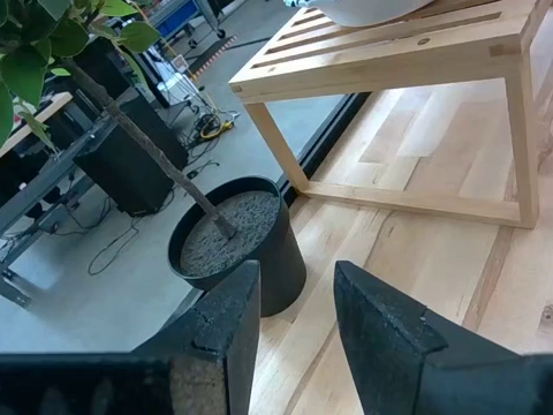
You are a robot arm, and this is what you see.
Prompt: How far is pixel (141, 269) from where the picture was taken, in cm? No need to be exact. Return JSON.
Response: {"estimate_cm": 216}

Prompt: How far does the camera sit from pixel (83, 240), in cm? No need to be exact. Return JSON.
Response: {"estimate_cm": 280}

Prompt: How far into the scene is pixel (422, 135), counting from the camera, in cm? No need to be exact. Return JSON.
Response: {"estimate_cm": 45}

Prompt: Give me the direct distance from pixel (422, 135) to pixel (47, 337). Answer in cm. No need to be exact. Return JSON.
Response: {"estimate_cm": 244}

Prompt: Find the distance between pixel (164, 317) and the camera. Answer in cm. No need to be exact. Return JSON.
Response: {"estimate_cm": 178}

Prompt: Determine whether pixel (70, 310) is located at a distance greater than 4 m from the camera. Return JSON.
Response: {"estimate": false}

